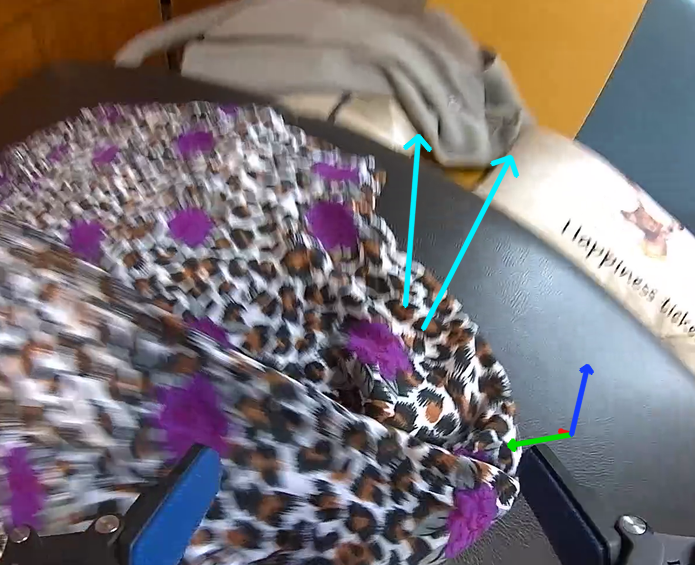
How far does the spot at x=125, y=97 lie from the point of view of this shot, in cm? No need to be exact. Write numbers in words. Thirty-four centimetres.
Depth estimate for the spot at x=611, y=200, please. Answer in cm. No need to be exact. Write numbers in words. Forty-one centimetres.
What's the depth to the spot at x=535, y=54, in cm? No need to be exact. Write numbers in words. Fifty-two centimetres.
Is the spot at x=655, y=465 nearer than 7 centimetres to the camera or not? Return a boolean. False
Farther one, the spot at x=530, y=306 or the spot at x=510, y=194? The spot at x=510, y=194.
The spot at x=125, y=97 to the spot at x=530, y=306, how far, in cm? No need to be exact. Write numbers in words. Forty-eight centimetres.
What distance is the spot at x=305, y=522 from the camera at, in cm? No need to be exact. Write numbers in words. Fourteen centimetres.
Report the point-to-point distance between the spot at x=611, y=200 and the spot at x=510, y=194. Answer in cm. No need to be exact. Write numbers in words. Sixteen centimetres.
